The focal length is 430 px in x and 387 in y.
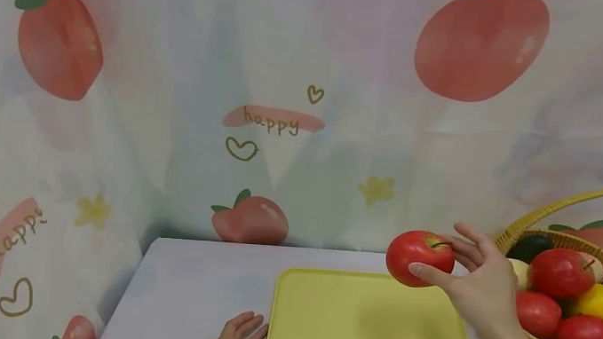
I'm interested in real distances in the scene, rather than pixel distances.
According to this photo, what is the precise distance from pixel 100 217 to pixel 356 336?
45.9 cm

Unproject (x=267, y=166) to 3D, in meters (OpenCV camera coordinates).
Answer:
(-0.058, -0.005, 0.732)

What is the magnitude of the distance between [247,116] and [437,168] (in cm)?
30.8

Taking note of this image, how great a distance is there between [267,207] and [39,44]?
0.44 metres

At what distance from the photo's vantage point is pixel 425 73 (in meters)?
0.59

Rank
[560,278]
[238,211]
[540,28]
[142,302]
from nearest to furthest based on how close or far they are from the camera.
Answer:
1. [540,28]
2. [560,278]
3. [142,302]
4. [238,211]

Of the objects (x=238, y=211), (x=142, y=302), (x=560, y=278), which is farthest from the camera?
(x=238, y=211)

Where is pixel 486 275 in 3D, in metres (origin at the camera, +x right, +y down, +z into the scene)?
(0.202, 0.129, 0.463)

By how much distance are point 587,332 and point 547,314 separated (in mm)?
51

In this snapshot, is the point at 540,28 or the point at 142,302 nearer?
the point at 540,28

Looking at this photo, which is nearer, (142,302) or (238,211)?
(142,302)

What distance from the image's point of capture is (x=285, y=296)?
0.69 meters

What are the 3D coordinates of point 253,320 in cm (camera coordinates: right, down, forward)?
(-7.6, 26.5, 64.8)

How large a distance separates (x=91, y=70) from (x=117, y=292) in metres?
0.41

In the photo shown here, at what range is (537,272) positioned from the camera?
0.65 metres

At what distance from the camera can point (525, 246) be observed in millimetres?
717

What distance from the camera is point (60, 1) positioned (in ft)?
1.94

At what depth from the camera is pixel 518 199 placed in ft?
2.34

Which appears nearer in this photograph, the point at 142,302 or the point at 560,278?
the point at 560,278

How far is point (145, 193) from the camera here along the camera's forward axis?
80.1 centimetres

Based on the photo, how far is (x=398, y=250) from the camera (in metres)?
0.54

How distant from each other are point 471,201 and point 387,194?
0.453 feet

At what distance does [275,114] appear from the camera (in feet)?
2.15
